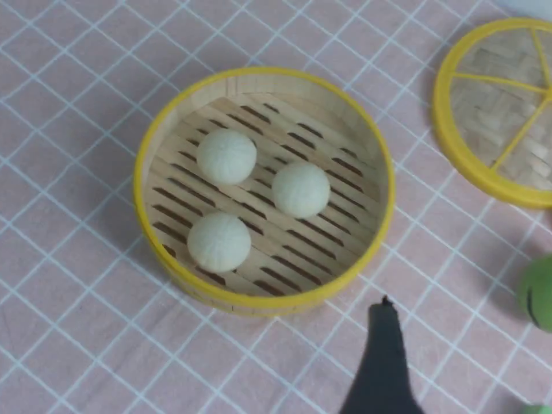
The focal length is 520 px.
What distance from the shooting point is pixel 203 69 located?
540mm

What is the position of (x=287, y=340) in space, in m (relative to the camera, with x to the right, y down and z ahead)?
(0.010, 0.117, 0.456)

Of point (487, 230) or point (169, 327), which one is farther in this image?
point (487, 230)

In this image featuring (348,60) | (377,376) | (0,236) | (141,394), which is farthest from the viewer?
(348,60)

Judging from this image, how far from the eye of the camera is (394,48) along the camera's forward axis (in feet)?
1.837

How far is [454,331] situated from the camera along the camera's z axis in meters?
0.465

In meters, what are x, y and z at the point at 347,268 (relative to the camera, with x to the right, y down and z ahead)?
(0.063, 0.054, 0.452)

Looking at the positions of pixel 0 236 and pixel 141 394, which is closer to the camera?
pixel 141 394

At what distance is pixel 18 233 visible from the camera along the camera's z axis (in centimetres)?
47.7

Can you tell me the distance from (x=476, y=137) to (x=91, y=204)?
37.2cm

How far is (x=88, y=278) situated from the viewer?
467 millimetres

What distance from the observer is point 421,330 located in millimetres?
464

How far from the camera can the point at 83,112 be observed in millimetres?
518

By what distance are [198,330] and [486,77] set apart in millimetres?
374

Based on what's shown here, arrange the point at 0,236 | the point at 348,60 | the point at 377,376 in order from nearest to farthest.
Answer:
1. the point at 377,376
2. the point at 0,236
3. the point at 348,60

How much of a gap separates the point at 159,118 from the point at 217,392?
0.236 metres

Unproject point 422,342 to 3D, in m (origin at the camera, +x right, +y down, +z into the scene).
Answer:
(0.132, 0.122, 0.460)

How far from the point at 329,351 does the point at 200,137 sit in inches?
8.89

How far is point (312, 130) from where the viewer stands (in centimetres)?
49.4

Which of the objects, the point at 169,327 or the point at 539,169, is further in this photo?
the point at 539,169

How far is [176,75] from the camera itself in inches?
21.13

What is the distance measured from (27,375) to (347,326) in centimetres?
27.0

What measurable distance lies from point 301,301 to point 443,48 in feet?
1.096
